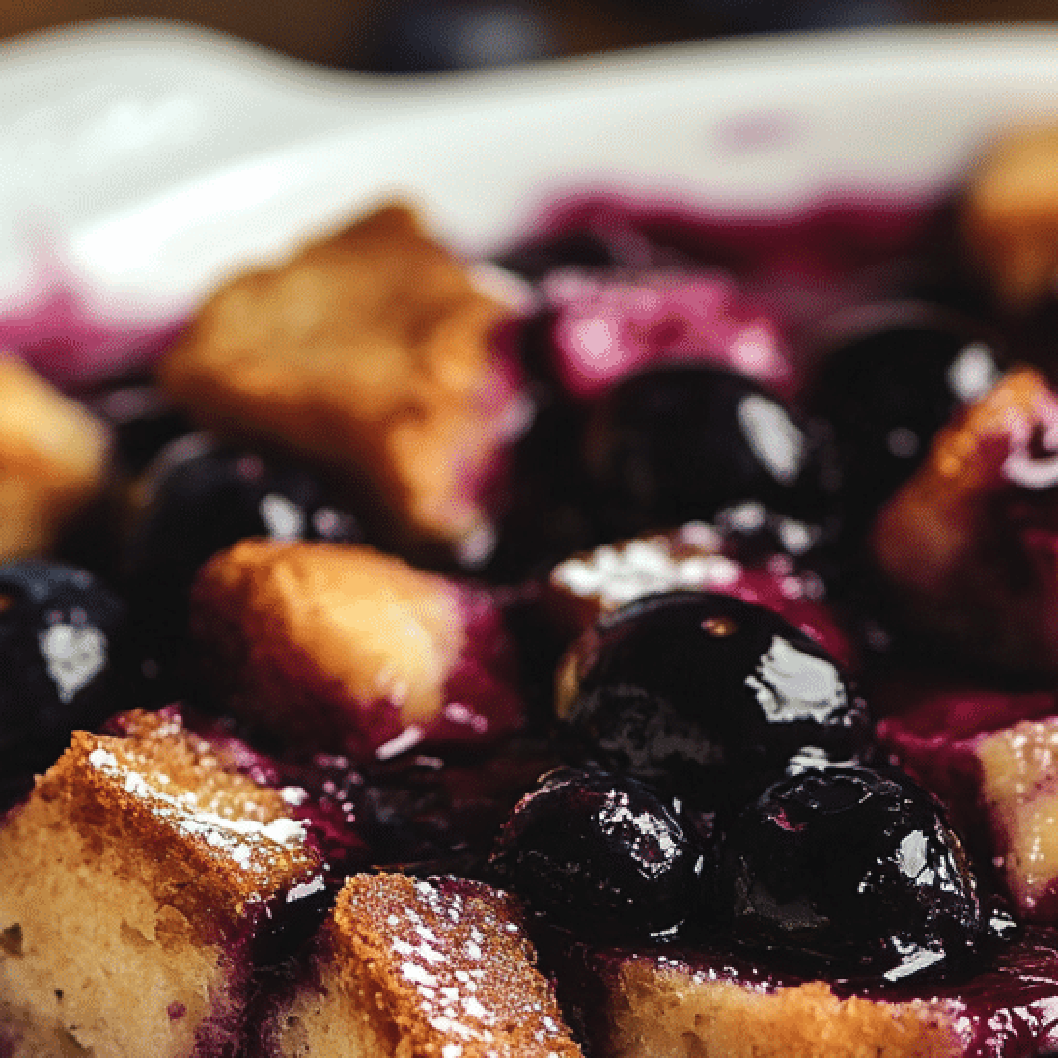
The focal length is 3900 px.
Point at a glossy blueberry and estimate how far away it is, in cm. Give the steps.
Pixel: (707, 699)
Edges: (566, 680), (869, 719)
Span in the image = √((869 - 566)² + (719 - 680)²) = 305 px
True span ≈ 1.7 cm
Depth = focal length · true span / span in the image = 3900 · 1.7 / 305 = 21.7 cm
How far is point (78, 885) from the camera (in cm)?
22.1
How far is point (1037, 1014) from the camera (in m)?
0.208
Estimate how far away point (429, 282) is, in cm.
27.2
